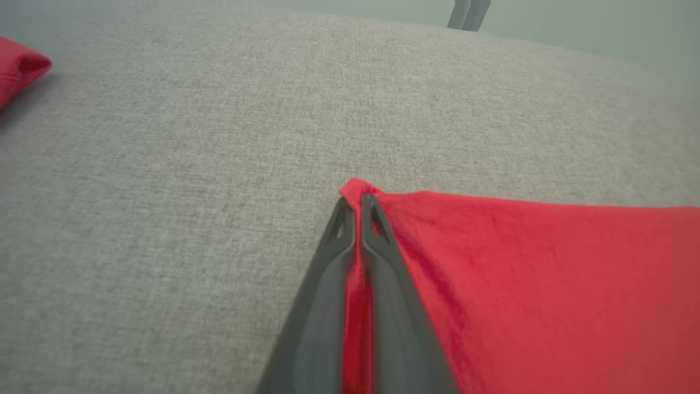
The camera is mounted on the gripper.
depth reading for the spot at x=539, y=209:
0.112 metres
true distance the spot at x=539, y=209 to the spot at x=465, y=263:
0.047 metres
the spot at x=353, y=65 depth (from camera):
0.168 metres
deeper of the spot at x=465, y=263 and the spot at x=403, y=150:
The spot at x=403, y=150
depth offset the spot at x=558, y=38 relative to the spot at x=196, y=363:
0.462 metres
distance the spot at x=353, y=65 to the spot at x=196, y=363:
0.165 metres
